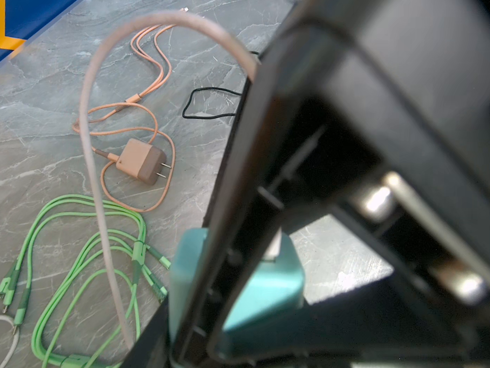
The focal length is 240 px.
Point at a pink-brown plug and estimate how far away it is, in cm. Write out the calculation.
Position in the image: (140, 161)
Endpoints: (124, 172), (139, 140)
Size in pixels = √((139 − 124)² + (172 − 140)²) = 35 px
True size ≈ 4.1 cm
Distance from the camera = focal length × true size ÷ size in pixels = 240 × 4.1 ÷ 35 = 28.1 cm
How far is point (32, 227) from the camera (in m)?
0.277
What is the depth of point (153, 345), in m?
0.065
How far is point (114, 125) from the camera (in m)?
0.338
